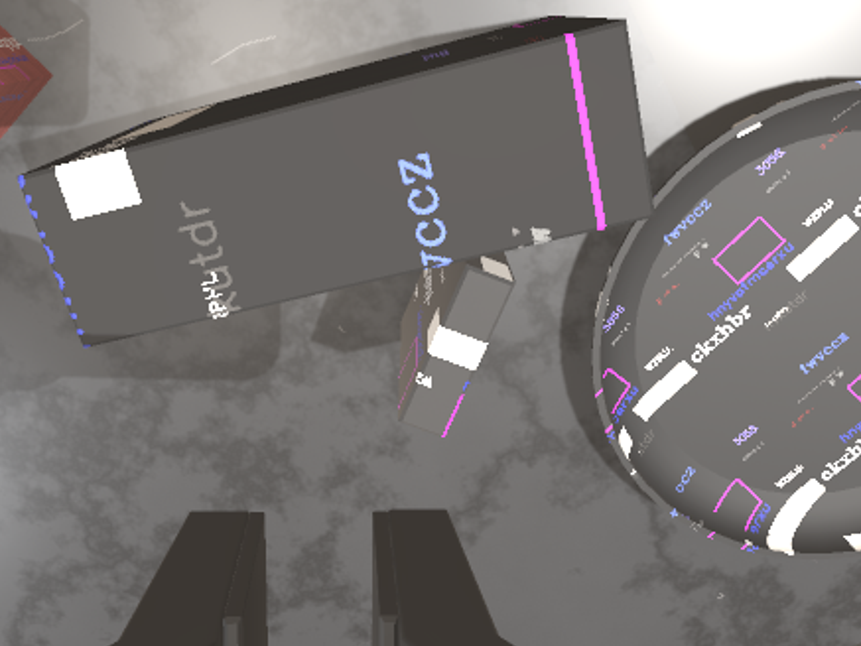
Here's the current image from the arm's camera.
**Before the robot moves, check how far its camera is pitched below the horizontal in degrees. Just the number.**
70

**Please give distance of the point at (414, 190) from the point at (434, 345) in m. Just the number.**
0.04

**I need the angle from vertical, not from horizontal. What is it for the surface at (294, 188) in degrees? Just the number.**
90

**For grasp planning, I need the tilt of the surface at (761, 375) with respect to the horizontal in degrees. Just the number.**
0

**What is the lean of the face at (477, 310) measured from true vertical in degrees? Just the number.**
90

